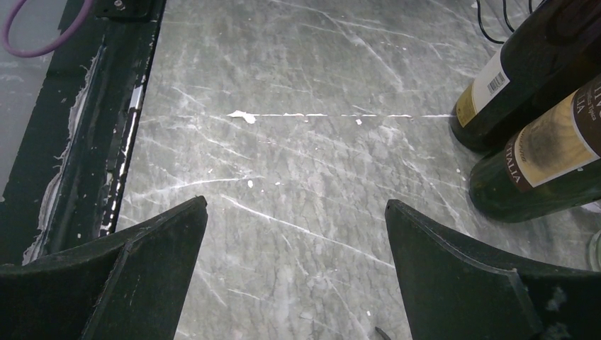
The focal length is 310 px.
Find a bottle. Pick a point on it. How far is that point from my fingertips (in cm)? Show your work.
Where the fingertips would meet: at (294, 207), depth: about 14.9 cm
Bottle: at (537, 178), depth: about 23.3 cm
Ahead = object depth - fingertip depth = 23.3 - 14.9 = 8.4 cm
Right of the fingertips: about 18.3 cm
Down from the fingertips: about -1.1 cm
Straight-line distance = sqrt(ahead^2 + right^2 + down^2) = sqrt(8.4^2 + 18.3^2 + (-1.1)^2) = 20.2 cm
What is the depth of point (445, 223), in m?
0.316
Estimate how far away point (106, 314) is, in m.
0.077
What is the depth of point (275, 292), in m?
0.289
